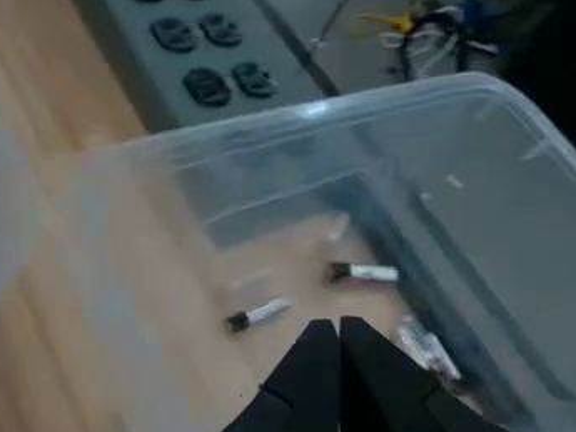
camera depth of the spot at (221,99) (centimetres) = 36.3
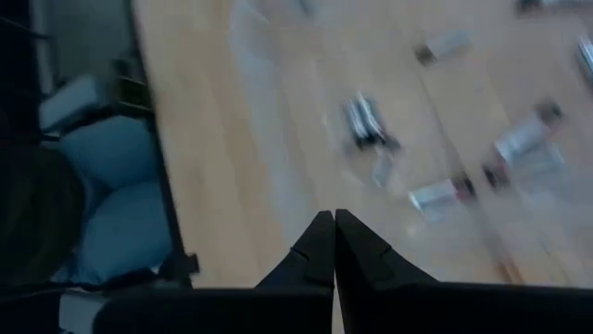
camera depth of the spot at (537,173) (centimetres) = 22.8
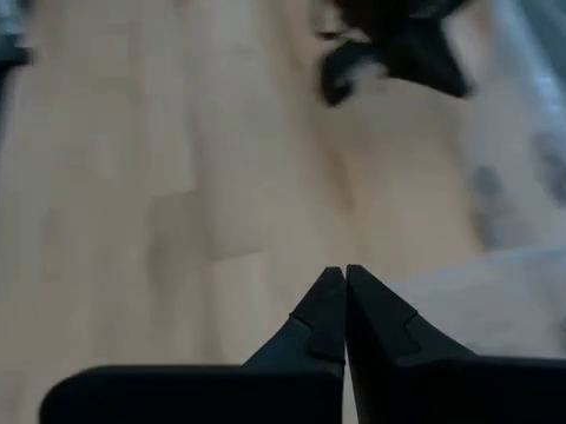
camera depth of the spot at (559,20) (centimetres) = 40.7
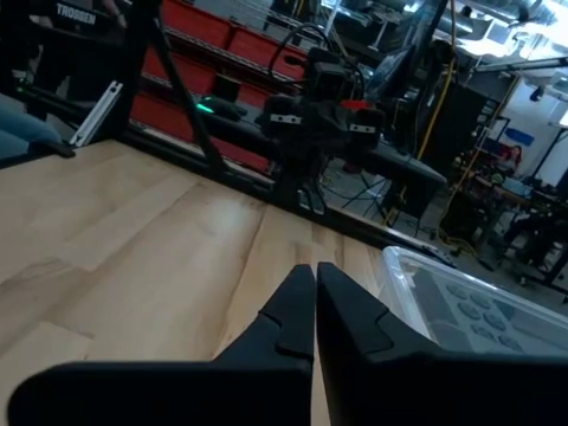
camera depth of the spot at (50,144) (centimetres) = 56.7
